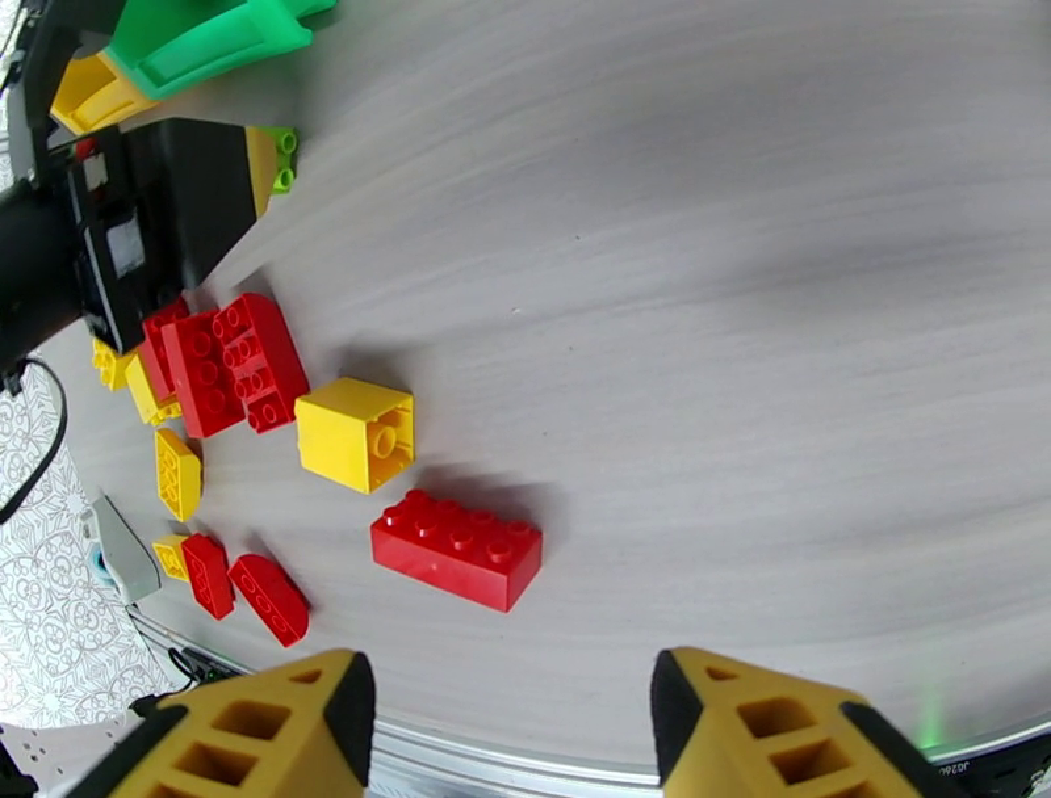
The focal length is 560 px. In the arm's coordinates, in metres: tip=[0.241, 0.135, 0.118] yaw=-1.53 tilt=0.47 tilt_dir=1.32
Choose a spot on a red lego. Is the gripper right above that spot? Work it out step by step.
Red lego: pixel (476, 555)
Going straight down, the gripper lands at: (669, 450)
Error right in the picture: about -0.062 m
Error up in the picture: about -0.044 m
Picture right, in the arm's axes = (cos(yaw), sin(yaw)) = (cos(-1.53), sin(-1.53)) = (0.041, -0.999)
Picture up, in the arm's axes = (-sin(yaw), cos(yaw)) = (0.999, 0.041)
Move = error right * picture right + error up * picture up = -0.062 * (0.041, -0.999) + (-0.044) * (0.999, 0.041) = (-0.046, 0.060) m
Goal = tip + move = (0.241, 0.135) + (-0.046, 0.060) = (0.195, 0.195) m
Length of the move = sqrt((-0.046)^2 + 0.060^2) = 0.076 m
Lined up (within 0.02 m)? 0.076 >= 0.02, so no
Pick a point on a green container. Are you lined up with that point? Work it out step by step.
Green container: pixel (170, 45)
Going straight down, the gripper lands at: (669, 450)
Error right in the picture: about -0.205 m
Error up in the picture: about 0.176 m
Picture right, in the arm's axes = (cos(yaw), sin(yaw)) = (cos(-1.53), sin(-1.53)) = (0.041, -0.999)
Picture up, in the arm's axes = (-sin(yaw), cos(yaw)) = (0.999, 0.041)
Move = error right * picture right + error up * picture up = -0.205 * (0.041, -0.999) + 0.176 * (0.999, 0.041) = (0.167, 0.212) m
Goal = tip + move = (0.241, 0.135) + (0.167, 0.212) = (0.408, 0.347) m
Length of the move = sqrt(0.167^2 + 0.212^2) = 0.270 m
Lined up (within 0.02 m)? 0.270 >= 0.02, so no
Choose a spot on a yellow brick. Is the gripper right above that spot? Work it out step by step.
Yellow brick: pixel (166, 546)
Going straight down, the gripper lands at: (669, 450)
Error right in the picture: about -0.356 m
Error up in the picture: about -0.148 m
Picture right, in the arm's axes = (cos(yaw), sin(yaw)) = (cos(-1.53), sin(-1.53)) = (0.041, -0.999)
Picture up, in the arm's axes = (-sin(yaw), cos(yaw)) = (0.999, 0.041)
Move = error right * picture right + error up * picture up = -0.356 * (0.041, -0.999) + (-0.148) * (0.999, 0.041) = (-0.162, 0.350) m
Goal = tip + move = (0.241, 0.135) + (-0.162, 0.350) = (0.079, 0.485) m
Length of the move = sqrt((-0.162)^2 + 0.350^2) = 0.386 m
Lined up (within 0.02 m)? 0.386 >= 0.02, so no
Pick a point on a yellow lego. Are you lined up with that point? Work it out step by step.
Yellow lego: pixel (352, 421)
Going straight down, the gripper lands at: (669, 450)
Error right in the picture: about -0.109 m
Error up in the picture: about 0.004 m
Picture right, in the arm's axes = (cos(yaw), sin(yaw)) = (cos(-1.53), sin(-1.53)) = (0.041, -0.999)
Picture up, in the arm's axes = (-sin(yaw), cos(yaw)) = (0.999, 0.041)
Move = error right * picture right + error up * picture up = -0.109 * (0.041, -0.999) + 0.004 * (0.999, 0.041) = (0.000, 0.109) m
Goal = tip + move = (0.241, 0.135) + (0.000, 0.109) = (0.241, 0.244) m
Length of the move = sqrt(0.000^2 + 0.109^2) = 0.109 m
Lined up (within 0.02 m)? 0.109 >= 0.02, so no
